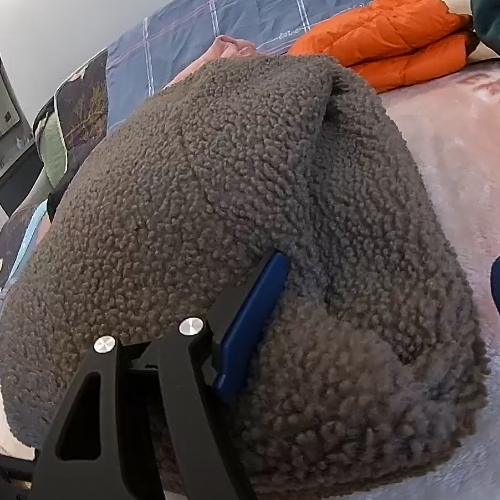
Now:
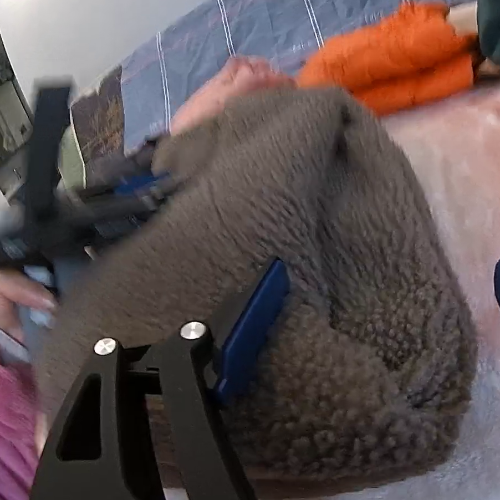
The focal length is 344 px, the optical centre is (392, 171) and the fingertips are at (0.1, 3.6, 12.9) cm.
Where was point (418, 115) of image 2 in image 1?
[408, 92]
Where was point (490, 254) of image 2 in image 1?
[488, 228]
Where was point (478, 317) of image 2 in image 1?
[478, 296]
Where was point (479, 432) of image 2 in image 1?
[484, 424]
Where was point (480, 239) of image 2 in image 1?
[477, 212]
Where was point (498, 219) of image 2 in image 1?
[496, 192]
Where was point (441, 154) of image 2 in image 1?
[432, 128]
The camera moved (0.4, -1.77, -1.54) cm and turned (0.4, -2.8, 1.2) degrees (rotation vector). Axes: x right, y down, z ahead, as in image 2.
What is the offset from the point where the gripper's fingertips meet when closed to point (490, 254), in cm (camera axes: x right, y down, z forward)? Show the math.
In image 1: (488, 228)
Lens distortion: too large to triangulate
Depth by eye ≈ 19.2 cm
Right of the camera ≈ 5.7 cm
Down from the camera ≈ 4.9 cm
Offset = (right, down, depth) - fingertips = (5.7, 4.9, 19.2) - (0.1, 3.6, 12.9) = (5.6, 1.3, 6.3) cm
Between the fingers? no
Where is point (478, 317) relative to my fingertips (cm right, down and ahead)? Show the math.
In image 1: (478, 296)
Lens distortion: too large to triangulate
Depth by eye ≈ 16.7 cm
Right of the camera ≈ 4.5 cm
Down from the camera ≈ 7.8 cm
Offset = (right, down, depth) - fingertips = (4.5, 7.8, 16.7) - (0.1, 3.6, 12.9) = (4.4, 4.2, 3.8) cm
Between the fingers? no
